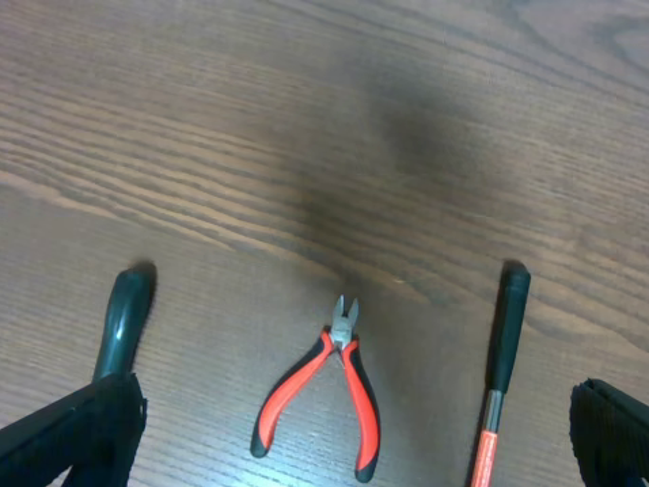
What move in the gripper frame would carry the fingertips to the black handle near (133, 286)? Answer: 138 mm left, then 69 mm down, then 158 mm forward.
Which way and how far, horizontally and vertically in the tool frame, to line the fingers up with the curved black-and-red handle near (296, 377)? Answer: 38 mm left, then 119 mm down.
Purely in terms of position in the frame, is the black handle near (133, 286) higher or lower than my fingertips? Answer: Higher.
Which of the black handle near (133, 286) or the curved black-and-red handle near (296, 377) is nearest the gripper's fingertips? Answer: The curved black-and-red handle.
